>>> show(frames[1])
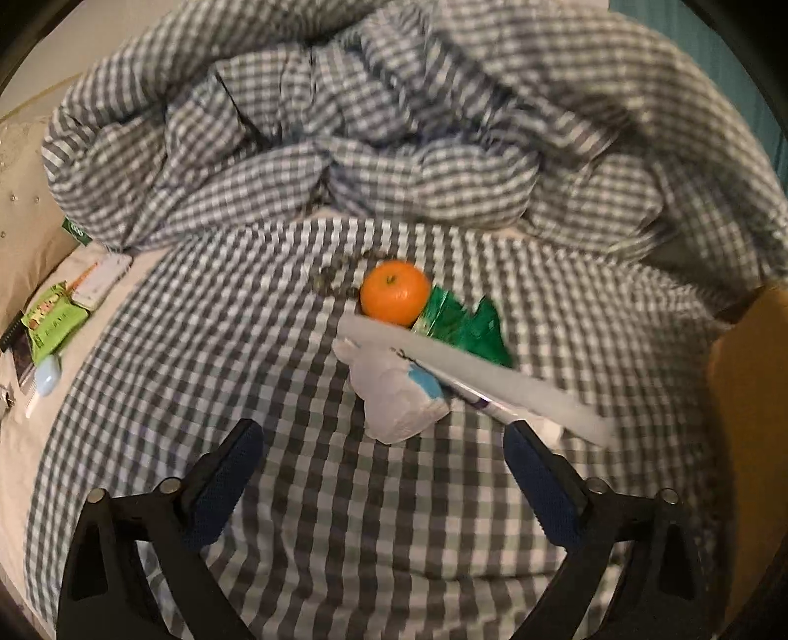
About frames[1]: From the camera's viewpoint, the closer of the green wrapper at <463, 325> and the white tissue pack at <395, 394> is the white tissue pack.
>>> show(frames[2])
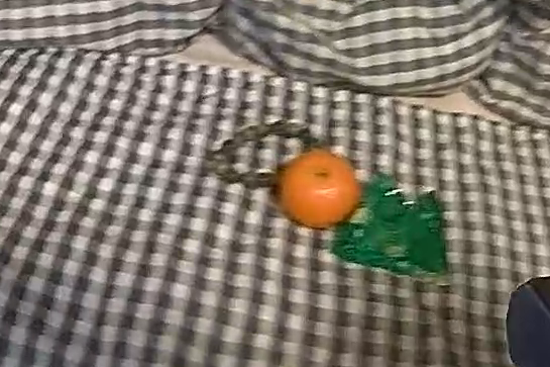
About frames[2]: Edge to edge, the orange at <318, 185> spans 0.06m.
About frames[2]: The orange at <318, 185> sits 0.42m from the camera.
